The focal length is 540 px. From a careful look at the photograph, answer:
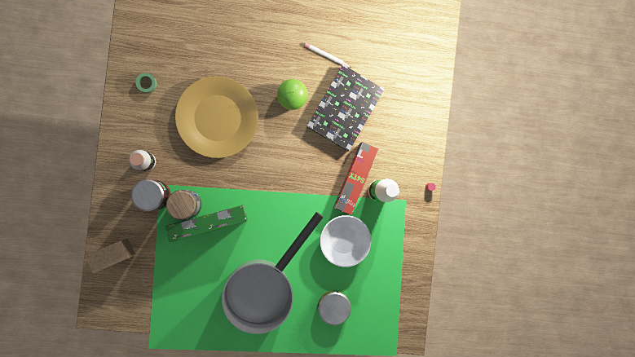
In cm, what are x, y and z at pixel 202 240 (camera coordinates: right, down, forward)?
(-29.3, 15.9, 138.1)

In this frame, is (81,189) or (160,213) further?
(81,189)

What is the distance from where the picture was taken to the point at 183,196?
1259 millimetres

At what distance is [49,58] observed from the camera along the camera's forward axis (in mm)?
1944

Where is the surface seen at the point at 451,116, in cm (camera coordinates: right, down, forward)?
(52.0, -24.1, 209.1)

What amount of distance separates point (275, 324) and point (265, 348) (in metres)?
0.113

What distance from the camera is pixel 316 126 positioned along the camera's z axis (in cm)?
139.0

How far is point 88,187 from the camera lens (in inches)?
76.60

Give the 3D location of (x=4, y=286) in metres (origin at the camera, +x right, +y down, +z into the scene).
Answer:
(-1.097, 0.379, 1.908)

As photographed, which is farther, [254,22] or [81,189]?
[81,189]

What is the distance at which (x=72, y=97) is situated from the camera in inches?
76.72

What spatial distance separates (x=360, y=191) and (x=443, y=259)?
831 mm

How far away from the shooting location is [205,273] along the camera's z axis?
1.380 m

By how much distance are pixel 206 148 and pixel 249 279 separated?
0.350m

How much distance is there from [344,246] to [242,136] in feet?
1.273

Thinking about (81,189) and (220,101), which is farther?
(81,189)

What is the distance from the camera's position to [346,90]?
4.594ft

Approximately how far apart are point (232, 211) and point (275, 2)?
556 mm

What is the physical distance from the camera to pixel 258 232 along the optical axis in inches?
54.97

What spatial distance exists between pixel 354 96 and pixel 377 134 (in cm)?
12.1

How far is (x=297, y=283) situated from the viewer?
1.403 meters
